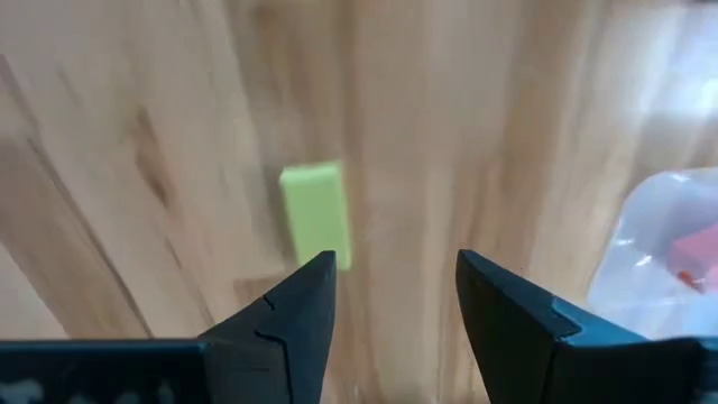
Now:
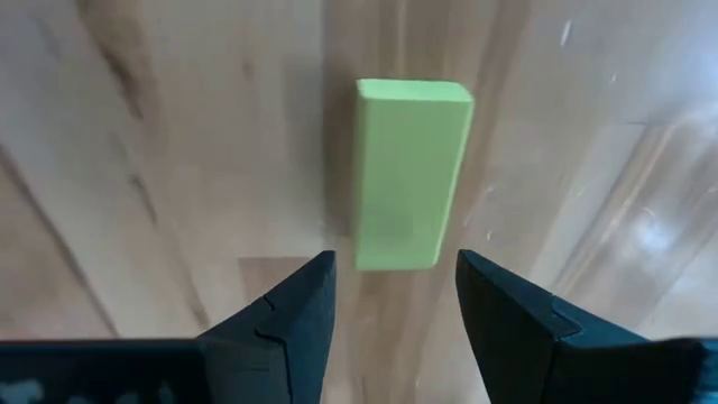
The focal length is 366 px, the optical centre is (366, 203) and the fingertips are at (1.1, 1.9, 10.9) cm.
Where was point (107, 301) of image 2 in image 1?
[147, 315]
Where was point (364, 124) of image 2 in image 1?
[285, 195]
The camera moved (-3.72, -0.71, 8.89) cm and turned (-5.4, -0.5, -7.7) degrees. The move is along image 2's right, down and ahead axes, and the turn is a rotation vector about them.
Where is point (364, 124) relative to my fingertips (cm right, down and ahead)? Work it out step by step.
Same point in image 1: (285, 195)
Lens distortion: small
Without the rotation = (285, 195) rotated by (5.4, 0.5, 7.7) degrees = (292, 150)
Parallax in x = 292 - 364 = -72 px
Pixels from centre = 292 - 366 = -74 px
Depth = (focal length * move right - pixels from centre * move ahead) / parallax = (366 * (-3.72) - (-74) * 8.89) / (-72) = (-1361.52 - (-657.86)) / (-72) = -703.66 / (-72) = 9.8 cm
Right of the camera = (x - centre x) * depth / focal length = (364 - 366) * 9.8 / 366 = -0.1 cm
Down from the camera = (y - centre y) * depth / focal length = (124 - 203) * 9.8 / 366 = -2.1 cm
Offset = (right, down, depth) - fingertips = (-0.1, -2.1, 9.8) - (1.1, 1.9, 10.9) = (-1.2, -4.0, -1.1) cm
Between the fingers? no
